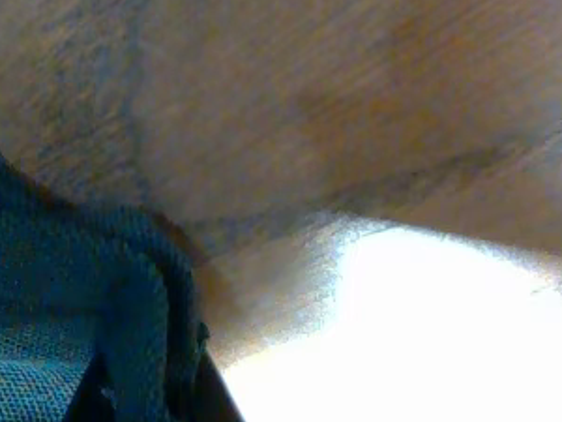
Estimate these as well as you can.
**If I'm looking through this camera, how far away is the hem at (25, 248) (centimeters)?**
approx. 7.7 centimeters

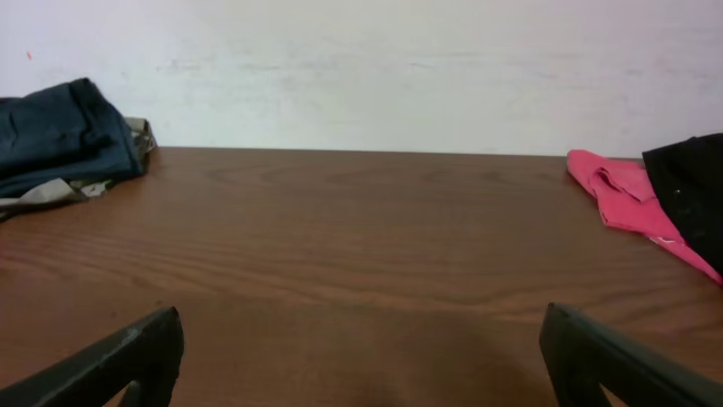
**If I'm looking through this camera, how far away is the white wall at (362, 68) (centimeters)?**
approx. 52.8 centimeters

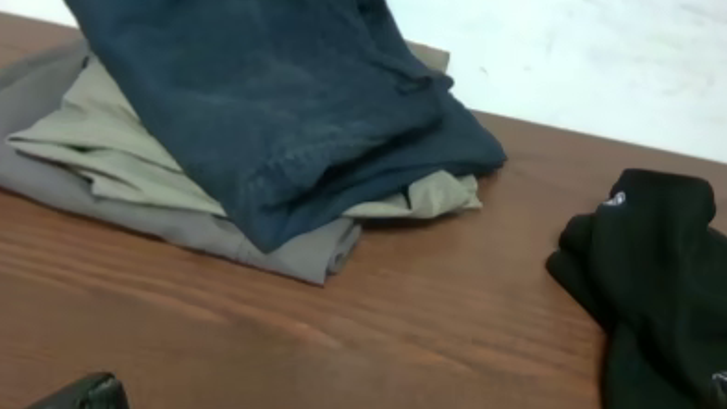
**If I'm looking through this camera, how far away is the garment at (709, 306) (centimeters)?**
approx. 32.2 centimeters

